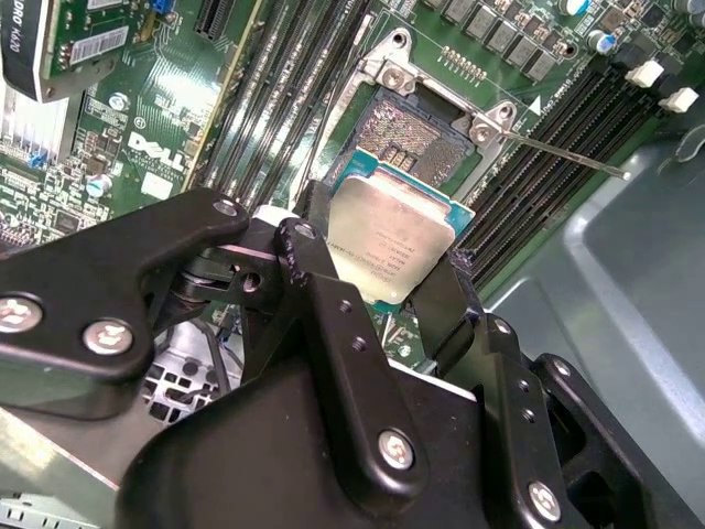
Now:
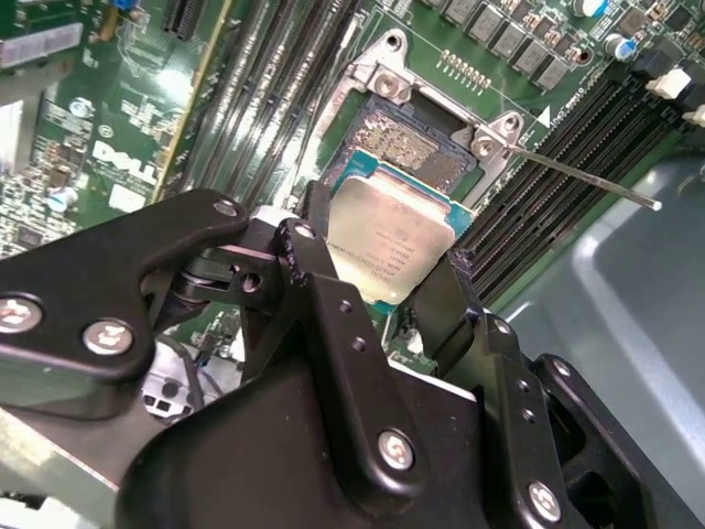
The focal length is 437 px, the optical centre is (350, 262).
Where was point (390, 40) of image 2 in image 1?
[396, 38]
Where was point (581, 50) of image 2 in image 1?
[567, 45]
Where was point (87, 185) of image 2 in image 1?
[121, 173]
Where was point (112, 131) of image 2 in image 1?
[146, 123]
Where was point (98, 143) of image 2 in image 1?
[133, 134]
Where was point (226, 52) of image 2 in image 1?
[252, 50]
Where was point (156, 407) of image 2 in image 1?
[178, 383]
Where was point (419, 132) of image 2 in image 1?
[422, 121]
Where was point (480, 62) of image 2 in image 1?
[477, 56]
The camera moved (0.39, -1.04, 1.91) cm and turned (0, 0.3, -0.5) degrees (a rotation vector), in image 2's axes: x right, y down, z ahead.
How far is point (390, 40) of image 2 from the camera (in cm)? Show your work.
In image 1: (396, 38)
Lens distortion: small
Corrected for the turn = (396, 38) rotated by (0, -0.3, 0.5) degrees = (396, 39)
Parallax in x = 396 - 390 = 6 px, too small to triangulate
Depth ~ 15.6 cm
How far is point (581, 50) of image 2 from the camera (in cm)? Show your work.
In image 1: (567, 45)
Lens distortion: small
Corrected for the turn = (567, 45) rotated by (0, -0.3, 0.5) degrees = (566, 47)
Parallax in x = 566 - 581 = -15 px
Pixels from centre = 566 - 350 = 216 px
Depth = (focal length * move right - pixels from centre * move ahead) / parallax = (437 * 0.39 - 216 * 1.91) / (-15) = (170.43 - 412.56) / (-15) = -242.13 / (-15) = 16.1 cm
